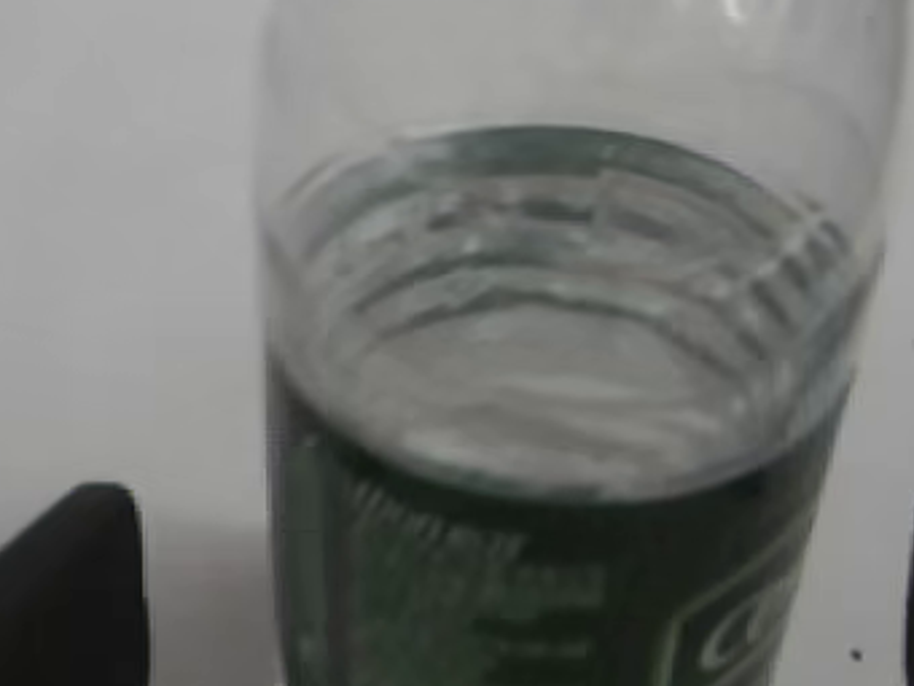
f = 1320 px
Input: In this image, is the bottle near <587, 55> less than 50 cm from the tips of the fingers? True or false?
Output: True
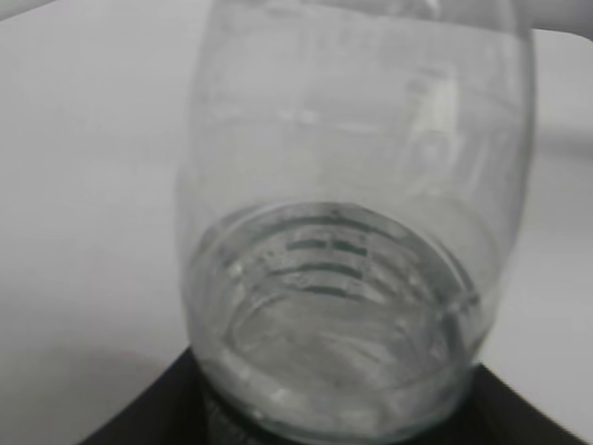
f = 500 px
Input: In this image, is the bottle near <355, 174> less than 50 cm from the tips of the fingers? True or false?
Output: True
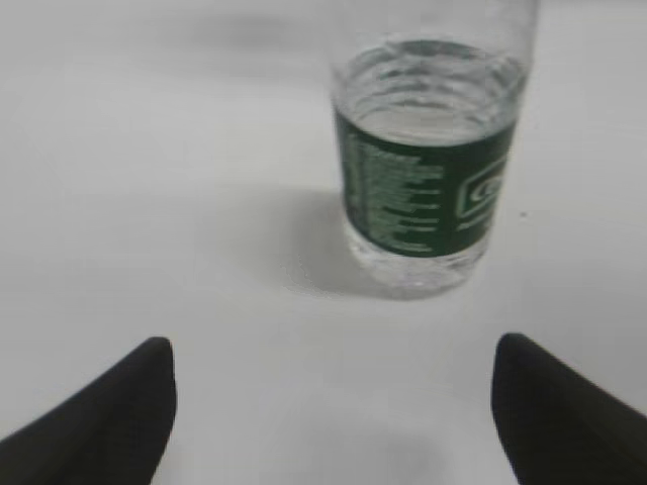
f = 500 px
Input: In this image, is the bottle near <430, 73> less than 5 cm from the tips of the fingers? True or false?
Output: False
